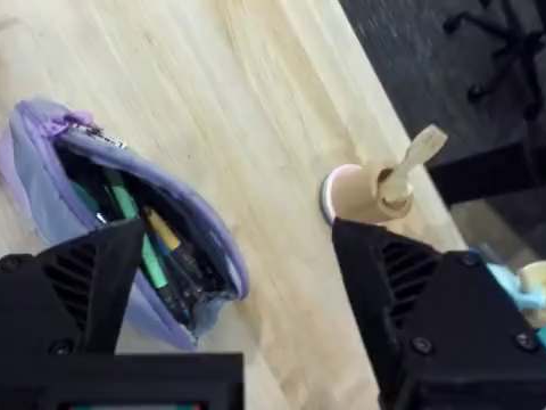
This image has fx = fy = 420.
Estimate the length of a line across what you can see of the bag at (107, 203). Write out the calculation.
Actual span ≈ 20.6 cm
Opposite edges: (13, 112), (218, 311)
Apparent span = √((218 - 13)² + (311 - 112)²) = 286 px
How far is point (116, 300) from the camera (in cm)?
15.3
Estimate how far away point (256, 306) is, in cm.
39.4
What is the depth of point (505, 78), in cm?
208.4
